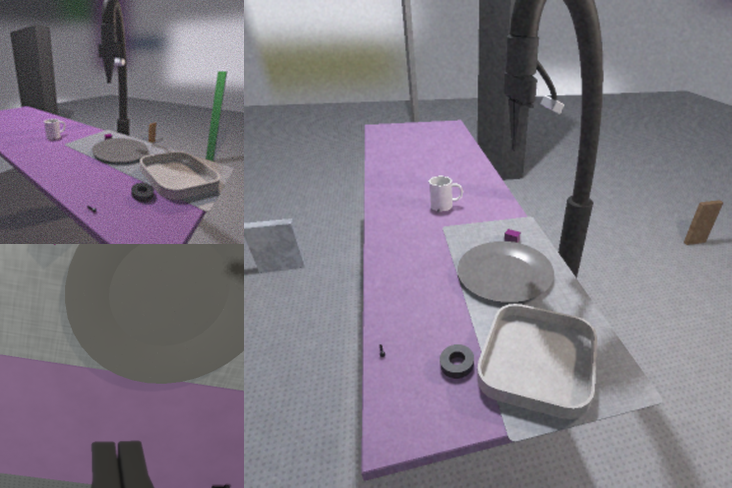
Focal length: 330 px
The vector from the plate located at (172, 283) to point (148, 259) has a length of 43 millimetres.
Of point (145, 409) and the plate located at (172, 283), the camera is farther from point (145, 409).
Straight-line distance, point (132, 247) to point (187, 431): 303 millimetres.
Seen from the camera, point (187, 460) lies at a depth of 577 millimetres.
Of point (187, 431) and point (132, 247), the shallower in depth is point (132, 247).
